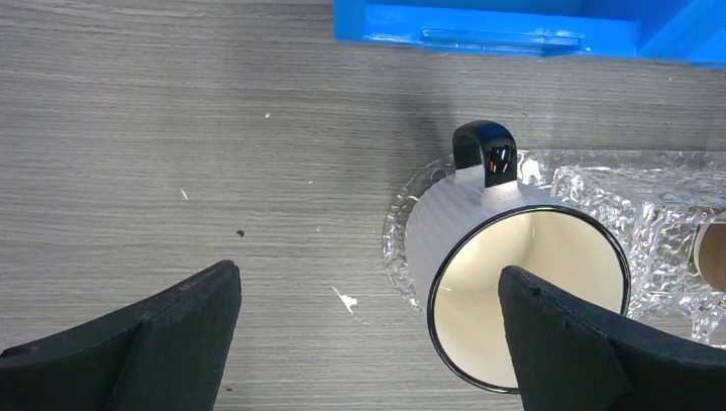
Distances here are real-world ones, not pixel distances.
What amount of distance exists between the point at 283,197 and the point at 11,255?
0.171 meters

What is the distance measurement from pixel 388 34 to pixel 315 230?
128mm

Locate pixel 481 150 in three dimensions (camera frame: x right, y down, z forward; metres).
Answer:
(0.049, -0.022, 0.180)

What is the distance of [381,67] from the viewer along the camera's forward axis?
251 mm

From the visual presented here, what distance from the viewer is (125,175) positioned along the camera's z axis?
26.1 cm

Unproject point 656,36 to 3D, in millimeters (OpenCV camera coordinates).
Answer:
(128, -74, 187)

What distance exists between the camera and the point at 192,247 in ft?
0.899

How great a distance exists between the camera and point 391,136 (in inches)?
10.28

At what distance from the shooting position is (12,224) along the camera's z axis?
26.6 cm

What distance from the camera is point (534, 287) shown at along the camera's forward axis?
0.380 ft

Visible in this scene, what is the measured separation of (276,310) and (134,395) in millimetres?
206

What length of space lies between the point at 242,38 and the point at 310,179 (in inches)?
3.38

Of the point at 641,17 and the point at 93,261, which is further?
the point at 93,261

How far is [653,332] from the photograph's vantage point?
0.085 meters

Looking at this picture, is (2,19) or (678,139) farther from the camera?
(678,139)

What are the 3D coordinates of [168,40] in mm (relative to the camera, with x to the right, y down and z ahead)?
(-106, -90, 243)

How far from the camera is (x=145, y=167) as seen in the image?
10.23 inches

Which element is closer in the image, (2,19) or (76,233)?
(2,19)

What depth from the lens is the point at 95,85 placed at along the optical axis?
9.73 inches

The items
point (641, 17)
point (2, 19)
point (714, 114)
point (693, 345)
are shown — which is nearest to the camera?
point (693, 345)

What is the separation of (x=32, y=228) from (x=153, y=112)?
0.106 m

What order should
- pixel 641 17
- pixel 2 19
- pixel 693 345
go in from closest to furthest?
pixel 693 345
pixel 641 17
pixel 2 19

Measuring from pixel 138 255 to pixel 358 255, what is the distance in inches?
5.41
